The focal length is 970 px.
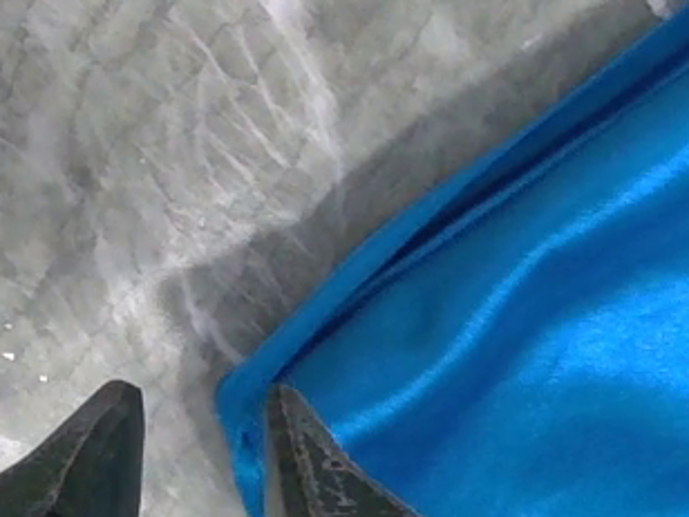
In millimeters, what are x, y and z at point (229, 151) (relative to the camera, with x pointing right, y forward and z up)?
(-21, 177, 20)

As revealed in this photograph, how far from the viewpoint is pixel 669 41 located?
0.201 meters

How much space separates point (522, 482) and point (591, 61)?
3.64 inches

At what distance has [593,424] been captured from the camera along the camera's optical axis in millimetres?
221

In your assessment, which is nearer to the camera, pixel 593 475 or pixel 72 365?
pixel 72 365

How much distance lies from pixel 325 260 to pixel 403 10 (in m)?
0.049

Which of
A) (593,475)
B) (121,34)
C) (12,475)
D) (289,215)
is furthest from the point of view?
(593,475)

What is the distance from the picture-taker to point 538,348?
210 millimetres

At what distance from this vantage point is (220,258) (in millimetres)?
182

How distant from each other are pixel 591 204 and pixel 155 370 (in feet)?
0.301

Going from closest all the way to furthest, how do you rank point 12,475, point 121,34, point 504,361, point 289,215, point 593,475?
point 12,475
point 121,34
point 289,215
point 504,361
point 593,475

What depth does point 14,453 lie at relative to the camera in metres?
0.178

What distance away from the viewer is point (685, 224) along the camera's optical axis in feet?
0.699

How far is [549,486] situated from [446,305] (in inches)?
2.34

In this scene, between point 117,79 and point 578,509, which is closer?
point 117,79

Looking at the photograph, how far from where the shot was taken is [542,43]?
0.195 m

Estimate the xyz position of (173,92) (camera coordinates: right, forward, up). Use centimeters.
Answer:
(-3.0, 16.9, 2.9)

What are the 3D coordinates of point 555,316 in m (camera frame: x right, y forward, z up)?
(0.044, 0.208, -0.012)

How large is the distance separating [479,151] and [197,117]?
0.192 ft

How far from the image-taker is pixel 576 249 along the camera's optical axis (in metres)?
0.202

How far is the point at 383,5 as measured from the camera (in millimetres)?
180

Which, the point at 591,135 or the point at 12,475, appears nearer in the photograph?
the point at 12,475

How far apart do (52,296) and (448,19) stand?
9.0cm
